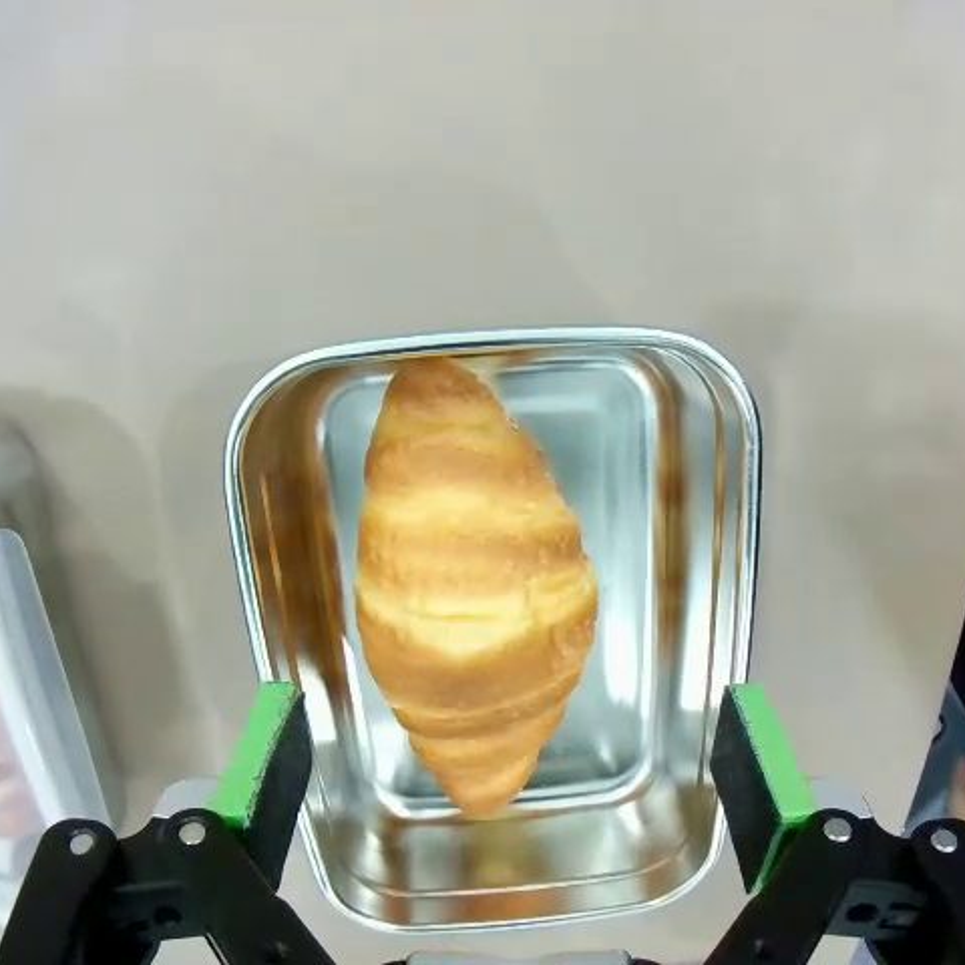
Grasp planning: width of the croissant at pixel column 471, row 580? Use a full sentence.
The width of the croissant at pixel column 471, row 580 is 6.5 centimetres.

